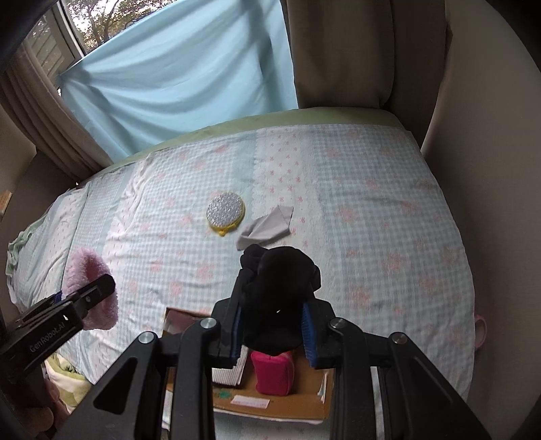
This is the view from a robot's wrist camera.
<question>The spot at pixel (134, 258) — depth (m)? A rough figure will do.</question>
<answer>around 0.53 m</answer>
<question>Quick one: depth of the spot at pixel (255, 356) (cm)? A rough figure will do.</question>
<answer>around 30 cm</answer>
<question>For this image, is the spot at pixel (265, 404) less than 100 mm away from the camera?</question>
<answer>no</answer>
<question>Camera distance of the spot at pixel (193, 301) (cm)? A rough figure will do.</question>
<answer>around 44 cm</answer>
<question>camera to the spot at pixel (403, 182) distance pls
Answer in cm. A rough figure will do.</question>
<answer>around 46 cm</answer>
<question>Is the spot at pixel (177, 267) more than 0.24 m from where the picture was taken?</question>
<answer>yes</answer>
